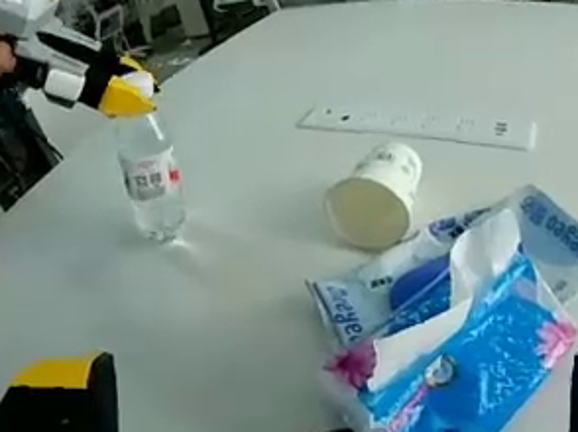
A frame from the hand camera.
[request] Need depth of pixel (46,171) from the camera. I need it in cm. Digits only.
[reply] 82.1
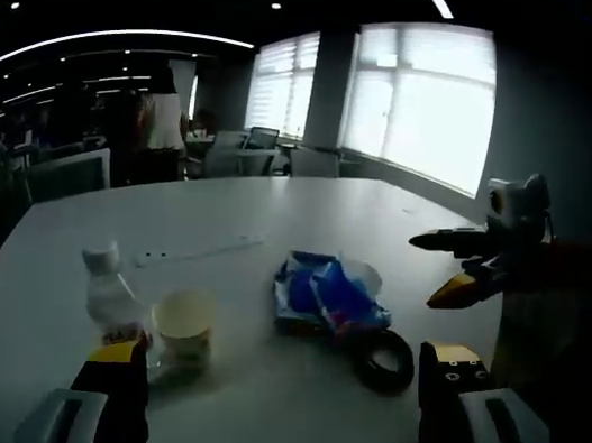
[request] Need depth of pixel (348,153) from the camera. I need it in cm. Digits only.
[reply] 297.4
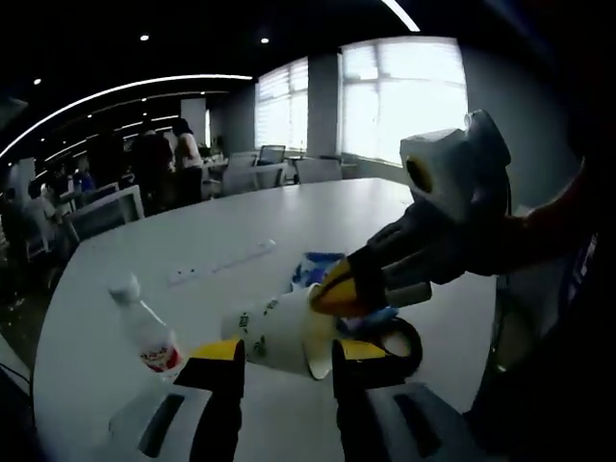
[request] Need depth of pixel (164,118) from the camera. I need it in cm. Digits only.
[reply] 378.1
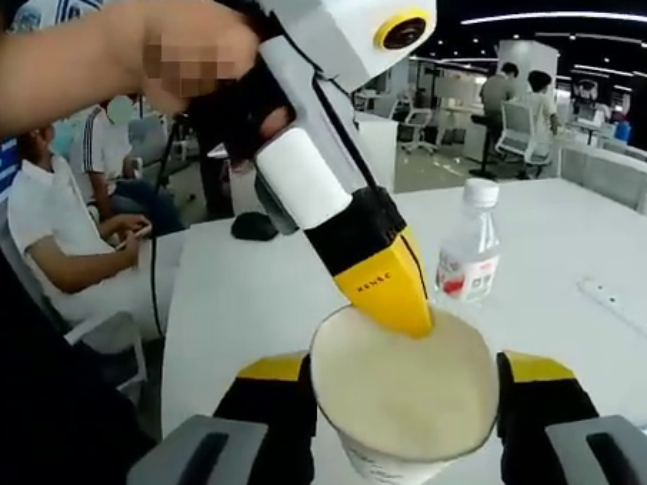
[request] Need depth of pixel (559,251) from the camera. I need it in cm. Digits only.
[reply] 43.9
